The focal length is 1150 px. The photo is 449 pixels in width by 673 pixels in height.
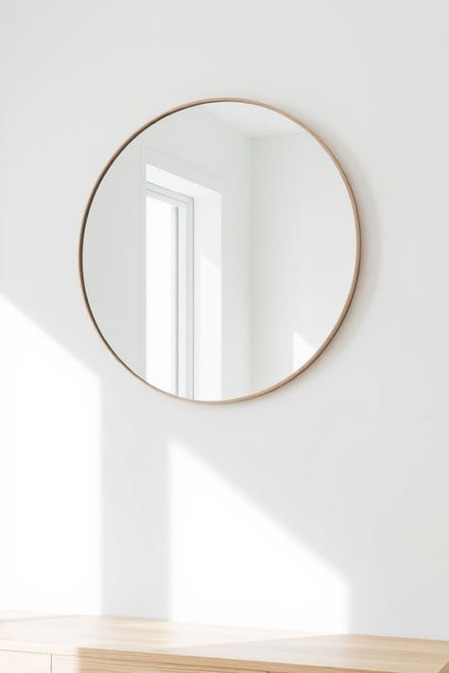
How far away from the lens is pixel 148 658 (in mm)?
2191

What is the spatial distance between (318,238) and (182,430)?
1.72ft

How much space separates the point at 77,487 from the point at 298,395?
1.91ft

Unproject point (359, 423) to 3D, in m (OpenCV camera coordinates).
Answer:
(0.29, 0.19, 2.48)

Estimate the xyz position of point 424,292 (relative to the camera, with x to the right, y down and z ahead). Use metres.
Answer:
(0.42, -0.09, 2.46)

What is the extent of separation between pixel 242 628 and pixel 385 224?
930 mm

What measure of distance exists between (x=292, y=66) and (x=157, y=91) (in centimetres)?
32

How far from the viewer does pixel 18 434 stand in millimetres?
2772

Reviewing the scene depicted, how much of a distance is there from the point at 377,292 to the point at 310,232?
198 millimetres

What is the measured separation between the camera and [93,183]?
2.76 meters

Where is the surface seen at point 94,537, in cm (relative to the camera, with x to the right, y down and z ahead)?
(-31, 47, 268)

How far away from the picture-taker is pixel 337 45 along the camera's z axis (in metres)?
2.57

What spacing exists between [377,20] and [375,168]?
0.31m

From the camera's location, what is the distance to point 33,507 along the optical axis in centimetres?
274

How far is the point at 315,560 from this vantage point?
248 cm

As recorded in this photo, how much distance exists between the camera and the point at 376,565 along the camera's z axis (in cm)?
243

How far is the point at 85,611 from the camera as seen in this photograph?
2667 millimetres

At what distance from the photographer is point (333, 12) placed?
257 centimetres
